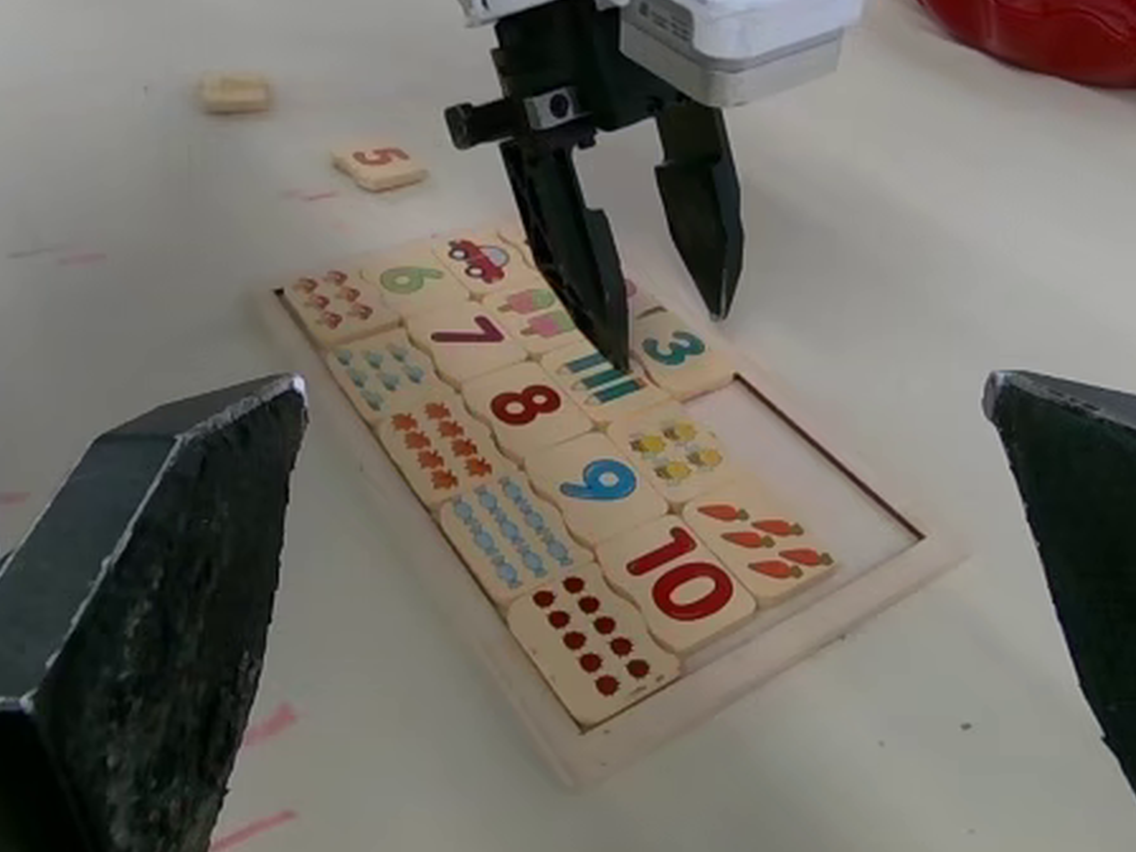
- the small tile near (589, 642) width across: 2.7 cm
